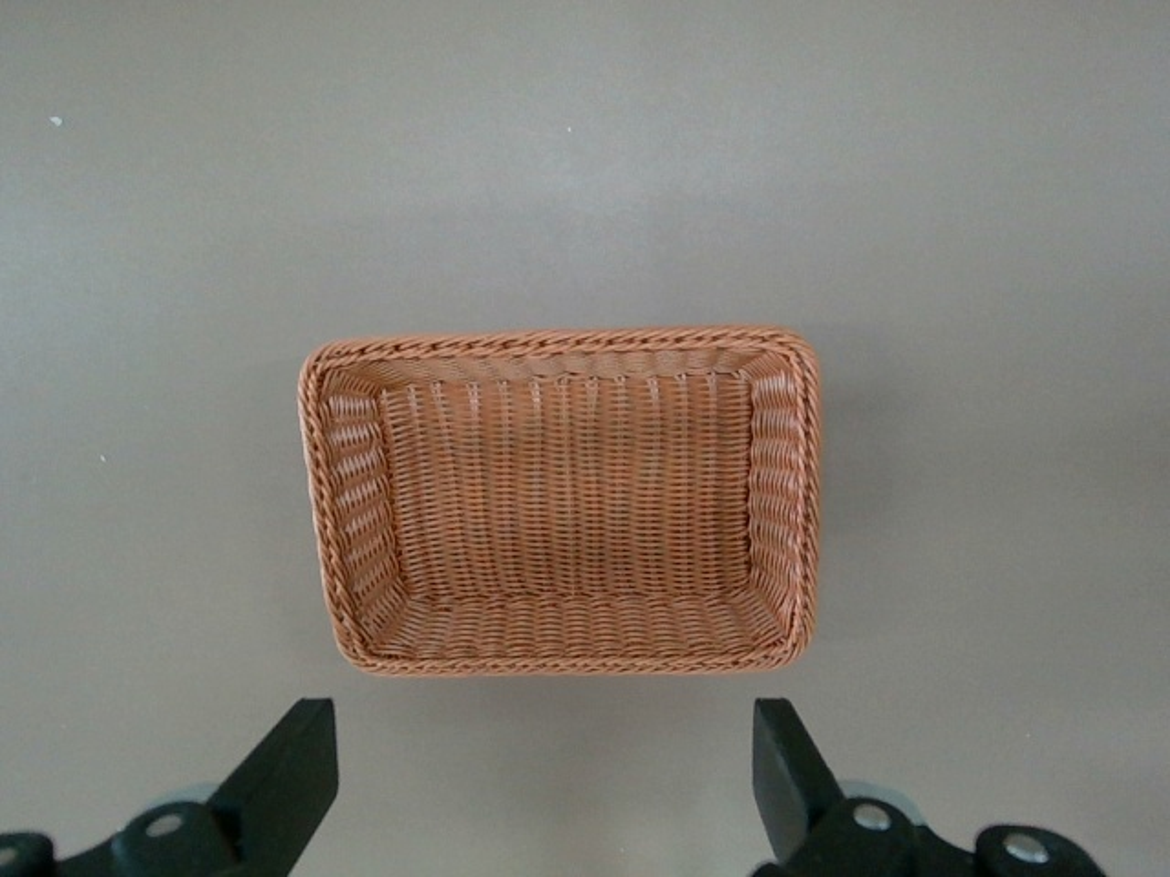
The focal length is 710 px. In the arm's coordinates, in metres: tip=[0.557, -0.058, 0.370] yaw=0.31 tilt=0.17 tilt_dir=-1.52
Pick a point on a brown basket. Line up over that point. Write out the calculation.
Brown basket: at (542, 501)
Where the gripper would land: (598, 405)
Offset right in the image ≈ -0.043 m
Offset up in the image ≈ -0.072 m
Image right, in the arm's axes = (cos(yaw), sin(yaw)) = (cos(0.31), sin(0.31)) = (0.952, 0.305)
Image up, in the arm's axes = (-sin(yaw), cos(yaw)) = (-0.305, 0.952)
Move = offset right × image right + offset up × image up = -0.043 × (0.952, 0.305) + (-0.072) × (-0.305, 0.952) = (-0.019, -0.082) m
Goal = tip + move = (0.557, -0.058) + (-0.019, -0.082) = (0.538, -0.140) m
Length of the move = √((-0.019)² + (-0.082)²) = 0.084 m
Lined up to begin with (within 0.02 m)? 0.084 ≥ 0.02, so no
